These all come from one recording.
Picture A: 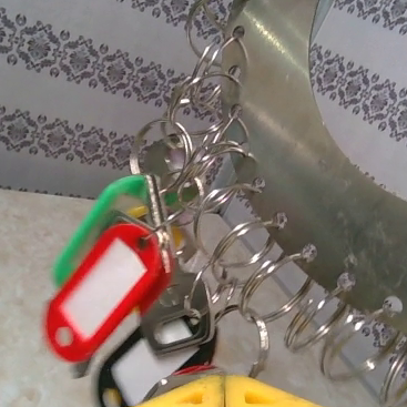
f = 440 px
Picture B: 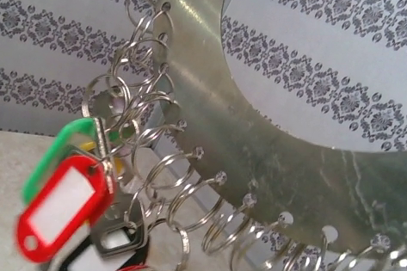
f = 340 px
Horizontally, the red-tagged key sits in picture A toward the left.
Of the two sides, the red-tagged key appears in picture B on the left.
